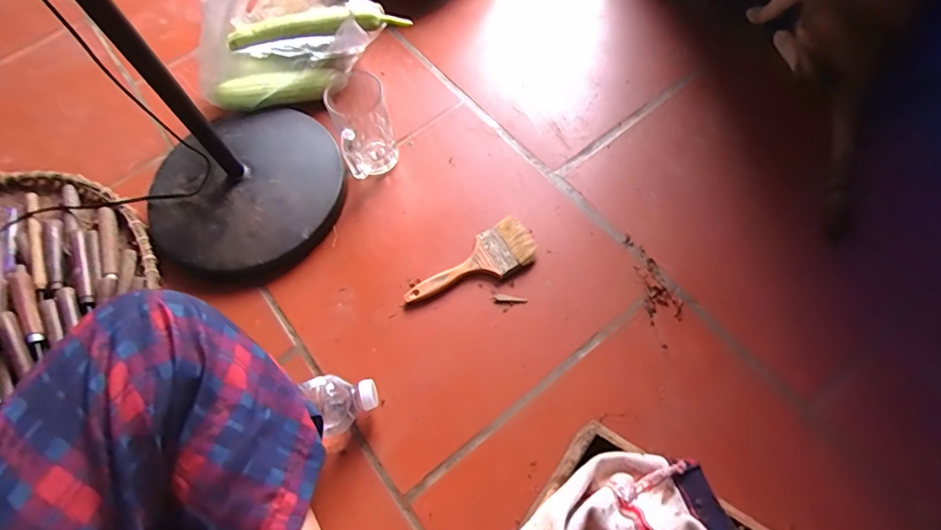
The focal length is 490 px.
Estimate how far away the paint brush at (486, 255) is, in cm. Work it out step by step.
Edge pixels: (405, 305), (528, 230)
Real span parallel to the image plane ≈ 18.6 cm
Apparent span = √((528 - 405)² + (305 - 230)²) = 144 px
Distance = focal length × real span / apparent span = 490 × 18.6 / 144 = 63.3 cm
